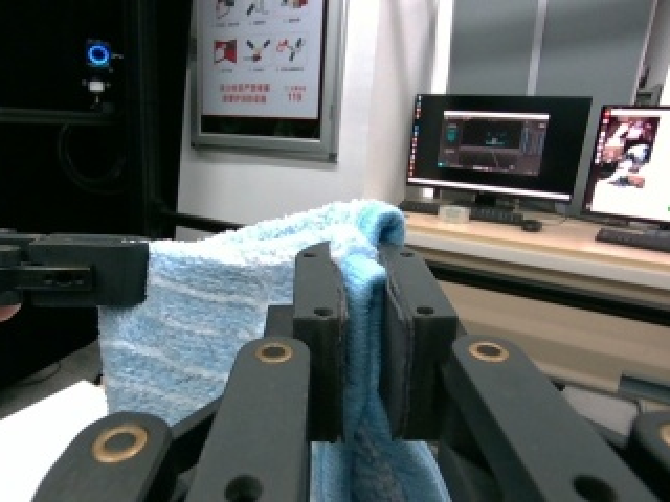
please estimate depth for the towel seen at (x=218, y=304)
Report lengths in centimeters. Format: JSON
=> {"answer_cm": 15.5}
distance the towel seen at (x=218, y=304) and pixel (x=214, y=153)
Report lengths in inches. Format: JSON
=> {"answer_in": 66.1}
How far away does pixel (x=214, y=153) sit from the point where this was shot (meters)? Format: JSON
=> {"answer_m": 1.731}
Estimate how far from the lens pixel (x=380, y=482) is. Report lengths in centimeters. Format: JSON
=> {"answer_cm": 8.9}
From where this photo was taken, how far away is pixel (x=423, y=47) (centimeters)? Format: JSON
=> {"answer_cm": 178.7}
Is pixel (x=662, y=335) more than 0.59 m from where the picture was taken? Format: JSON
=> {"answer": true}
